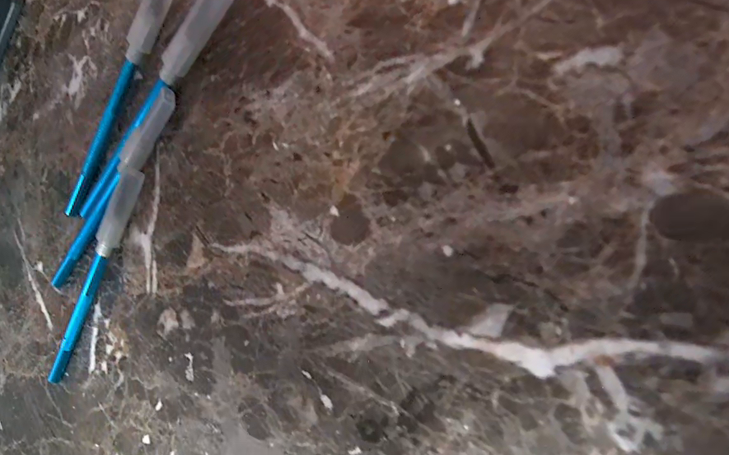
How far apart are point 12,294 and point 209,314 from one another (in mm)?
219

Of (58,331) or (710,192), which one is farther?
(58,331)

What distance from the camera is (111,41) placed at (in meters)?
0.30

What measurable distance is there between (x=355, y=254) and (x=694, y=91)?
9.9 cm

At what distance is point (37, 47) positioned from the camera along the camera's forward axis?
1.174 ft

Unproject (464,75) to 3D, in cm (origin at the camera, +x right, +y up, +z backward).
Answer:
(2.8, 4.1, -18.5)

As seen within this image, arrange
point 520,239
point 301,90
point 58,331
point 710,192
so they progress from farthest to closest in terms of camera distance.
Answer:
point 58,331
point 301,90
point 520,239
point 710,192

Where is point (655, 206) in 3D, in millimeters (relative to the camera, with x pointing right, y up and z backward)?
(69, 3, -152)

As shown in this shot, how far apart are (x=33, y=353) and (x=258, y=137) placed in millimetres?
233

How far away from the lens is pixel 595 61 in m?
0.17

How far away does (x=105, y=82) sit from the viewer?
11.98 inches

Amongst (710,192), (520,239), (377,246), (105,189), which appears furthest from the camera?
(105,189)

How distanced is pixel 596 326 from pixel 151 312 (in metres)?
0.20

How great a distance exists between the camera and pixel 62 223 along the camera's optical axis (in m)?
0.32

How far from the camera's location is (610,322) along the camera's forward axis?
0.503 ft

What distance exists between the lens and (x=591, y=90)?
0.539 ft

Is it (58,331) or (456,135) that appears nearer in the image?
(456,135)

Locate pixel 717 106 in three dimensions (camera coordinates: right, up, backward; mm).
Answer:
(78, 24, -149)

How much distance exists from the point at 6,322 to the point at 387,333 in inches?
12.72

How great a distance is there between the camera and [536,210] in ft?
0.55

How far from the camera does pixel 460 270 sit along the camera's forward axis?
0.581ft

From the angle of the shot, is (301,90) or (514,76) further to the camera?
(301,90)

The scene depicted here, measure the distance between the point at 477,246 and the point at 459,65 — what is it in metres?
0.05
